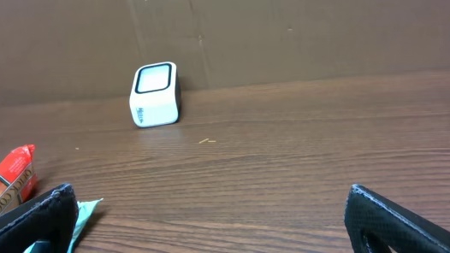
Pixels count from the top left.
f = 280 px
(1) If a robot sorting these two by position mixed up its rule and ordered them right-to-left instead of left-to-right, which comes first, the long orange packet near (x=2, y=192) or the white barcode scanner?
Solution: the white barcode scanner
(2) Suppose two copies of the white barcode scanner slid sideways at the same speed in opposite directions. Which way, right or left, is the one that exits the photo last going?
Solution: right
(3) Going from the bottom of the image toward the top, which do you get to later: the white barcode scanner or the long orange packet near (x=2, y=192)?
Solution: the white barcode scanner
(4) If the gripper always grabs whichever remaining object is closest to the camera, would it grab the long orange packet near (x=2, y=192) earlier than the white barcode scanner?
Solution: yes
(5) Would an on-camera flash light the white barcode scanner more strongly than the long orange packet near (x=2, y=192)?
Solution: no
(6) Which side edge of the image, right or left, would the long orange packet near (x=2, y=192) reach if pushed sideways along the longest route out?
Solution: right
